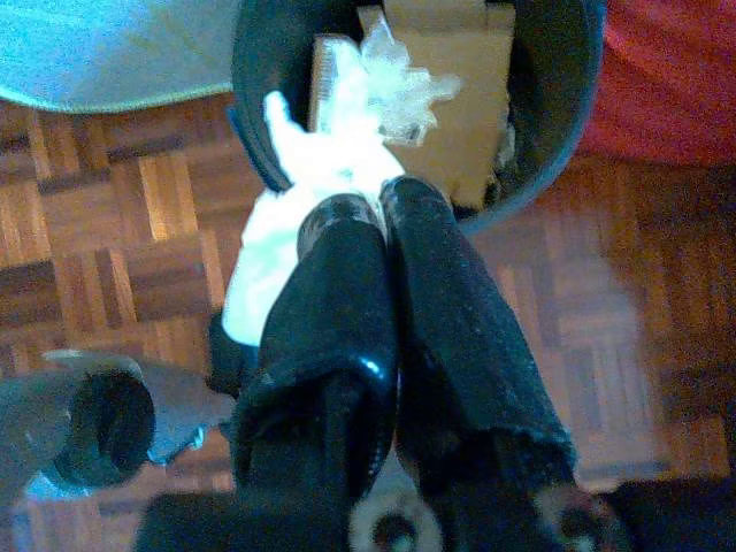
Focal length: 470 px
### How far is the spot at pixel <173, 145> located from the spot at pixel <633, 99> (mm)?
620

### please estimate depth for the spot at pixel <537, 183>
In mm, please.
410

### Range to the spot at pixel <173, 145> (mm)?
712

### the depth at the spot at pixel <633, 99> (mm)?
493

